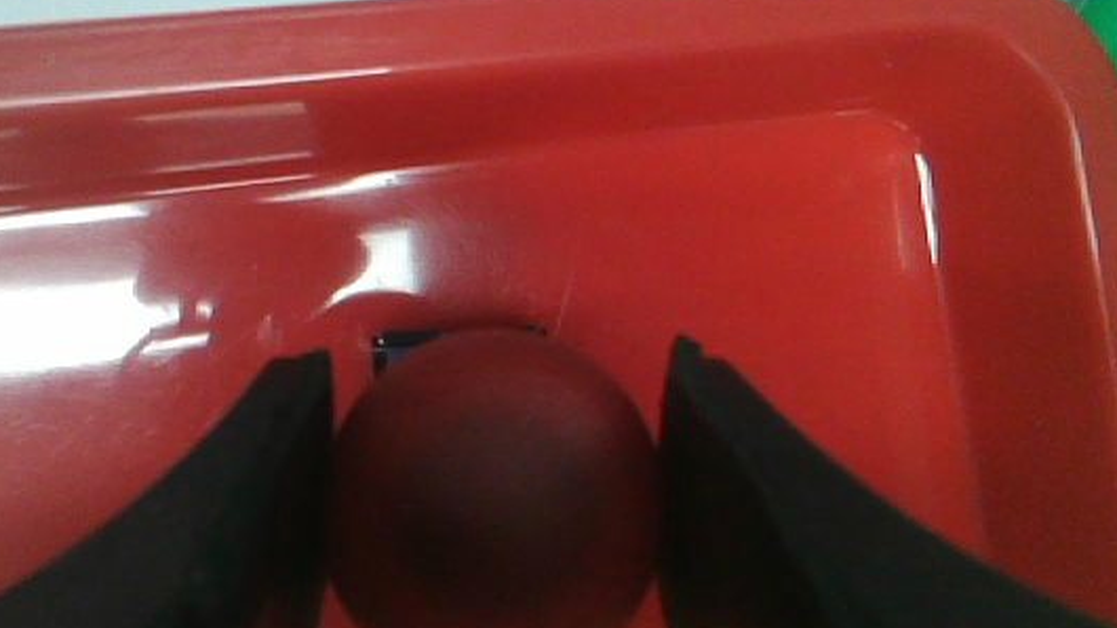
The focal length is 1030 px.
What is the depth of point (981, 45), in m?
0.19
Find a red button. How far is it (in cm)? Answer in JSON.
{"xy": [494, 508], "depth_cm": 10.7}
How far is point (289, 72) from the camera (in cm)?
16.2
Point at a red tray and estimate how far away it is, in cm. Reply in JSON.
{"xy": [704, 135], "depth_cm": 20.6}
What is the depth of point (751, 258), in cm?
21.1
